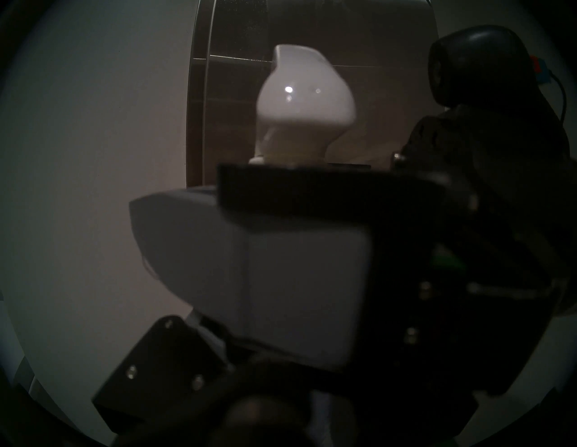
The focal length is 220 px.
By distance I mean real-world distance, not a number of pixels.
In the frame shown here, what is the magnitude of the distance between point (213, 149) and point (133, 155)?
0.317 feet

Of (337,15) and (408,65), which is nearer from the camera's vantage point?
(337,15)

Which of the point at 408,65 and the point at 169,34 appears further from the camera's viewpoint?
the point at 408,65

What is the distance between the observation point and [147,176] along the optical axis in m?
0.213

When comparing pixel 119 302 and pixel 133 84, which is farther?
pixel 119 302

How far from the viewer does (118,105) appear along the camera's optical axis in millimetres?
191

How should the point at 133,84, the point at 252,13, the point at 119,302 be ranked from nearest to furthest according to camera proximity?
1. the point at 252,13
2. the point at 133,84
3. the point at 119,302

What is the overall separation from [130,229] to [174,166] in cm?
8.2

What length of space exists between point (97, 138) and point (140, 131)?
1.83 inches

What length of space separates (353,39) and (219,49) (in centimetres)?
14.3

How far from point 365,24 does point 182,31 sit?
0.204 meters

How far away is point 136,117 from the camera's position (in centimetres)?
20.0

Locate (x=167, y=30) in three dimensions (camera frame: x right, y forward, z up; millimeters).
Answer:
(-131, 190, 211)

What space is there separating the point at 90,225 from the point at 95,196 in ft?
0.105

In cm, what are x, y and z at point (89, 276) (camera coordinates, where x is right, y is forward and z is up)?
(-21.9, 20.6, -5.7)

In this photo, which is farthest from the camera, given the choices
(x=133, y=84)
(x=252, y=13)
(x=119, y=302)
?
(x=119, y=302)

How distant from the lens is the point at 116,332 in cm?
22.3

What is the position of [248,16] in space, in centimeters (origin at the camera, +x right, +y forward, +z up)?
(-3.7, 17.1, 19.3)

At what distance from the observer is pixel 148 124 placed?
20.5 cm

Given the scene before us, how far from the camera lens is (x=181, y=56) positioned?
0.202m

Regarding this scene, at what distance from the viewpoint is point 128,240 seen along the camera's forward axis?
8.49 inches

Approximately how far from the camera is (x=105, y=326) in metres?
0.218

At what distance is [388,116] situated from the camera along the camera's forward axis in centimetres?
23.6
